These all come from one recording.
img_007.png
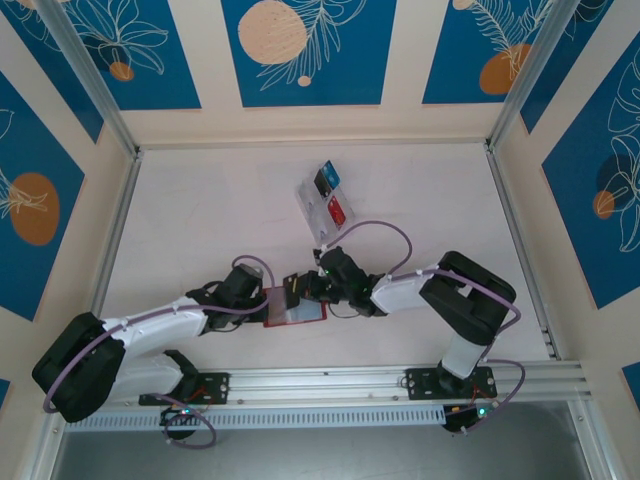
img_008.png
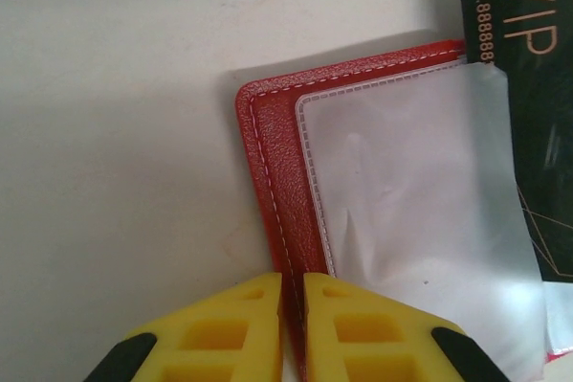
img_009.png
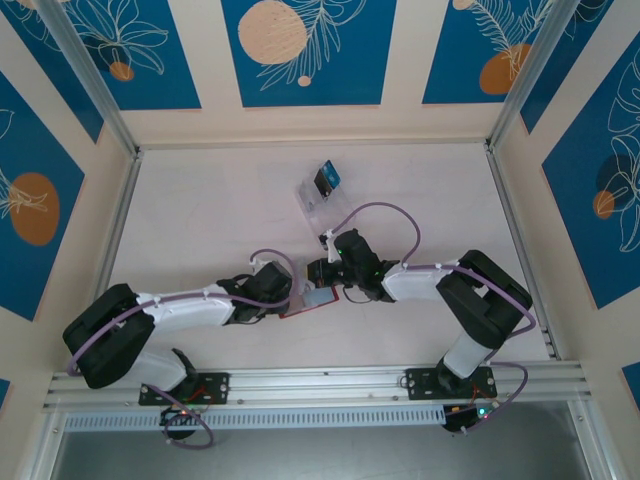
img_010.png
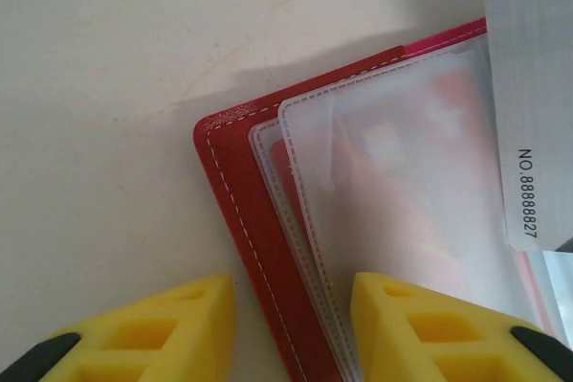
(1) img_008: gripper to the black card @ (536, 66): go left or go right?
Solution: Right
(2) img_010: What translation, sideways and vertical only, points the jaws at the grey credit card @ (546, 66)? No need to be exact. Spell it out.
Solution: Right two inches and up two inches
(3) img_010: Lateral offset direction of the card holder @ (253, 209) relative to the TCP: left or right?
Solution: Left
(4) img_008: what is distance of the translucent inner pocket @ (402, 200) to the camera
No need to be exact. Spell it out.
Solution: Four inches
